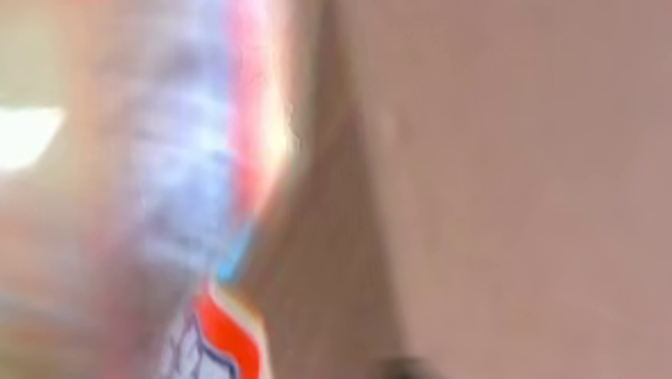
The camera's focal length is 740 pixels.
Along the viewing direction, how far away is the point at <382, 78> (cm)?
30.2 centimetres

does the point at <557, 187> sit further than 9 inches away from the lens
Yes

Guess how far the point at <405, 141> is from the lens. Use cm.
31.3 centimetres

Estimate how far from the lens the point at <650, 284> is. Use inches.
12.5 inches

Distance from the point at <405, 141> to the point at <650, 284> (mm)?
109 millimetres

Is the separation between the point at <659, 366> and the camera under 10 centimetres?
No

